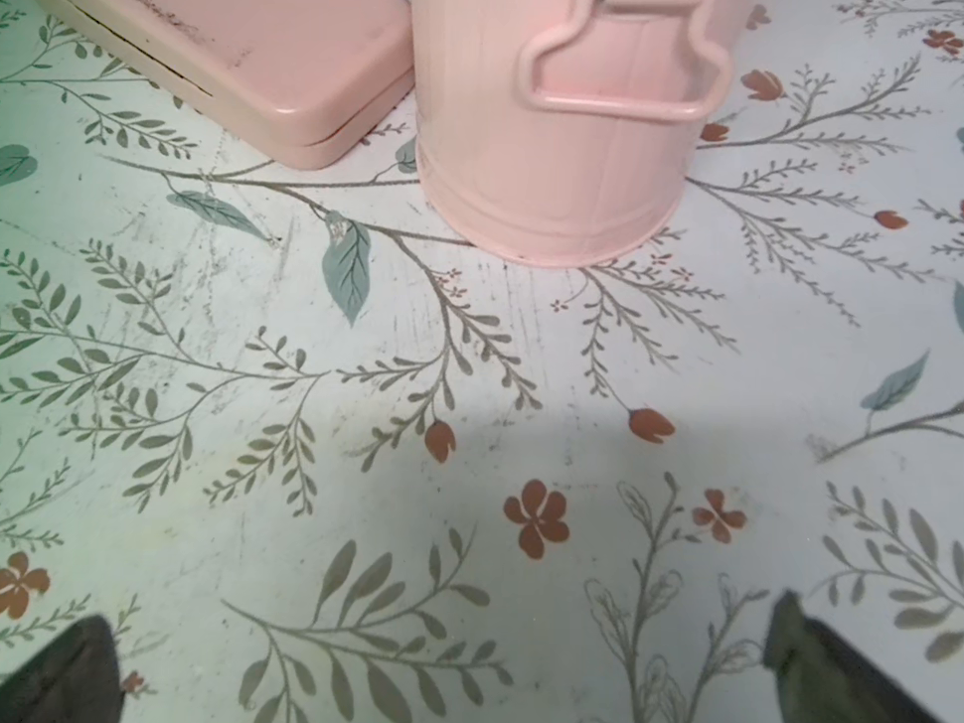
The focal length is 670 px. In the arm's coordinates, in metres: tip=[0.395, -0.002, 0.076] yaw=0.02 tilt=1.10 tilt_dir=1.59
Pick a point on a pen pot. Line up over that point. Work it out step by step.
Pen pot: at (562, 31)
Spot straight below the gripper: (455, 710)
Error right in the picture ≈ 0.021 m
Error up in the picture ≈ 0.109 m
Picture right, in the arm's axes = (cos(yaw), sin(yaw)) = (cos(0.02), sin(0.02)) = (1.000, 0.020)
Picture up, in the arm's axes = (-sin(yaw), cos(yaw)) = (-0.020, 1.000)
Move = error right × picture right + error up × picture up = 0.021 × (1.000, 0.020) + 0.109 × (-0.020, 1.000) = (0.019, 0.109) m
New position = tip + move = (0.395, -0.002) + (0.019, 0.109) = (0.414, 0.107) m
Distance to move = √(0.019² + 0.109²) = 0.111 m
Lined up already (within 0.02 m)? 0.111 ≥ 0.02, so no
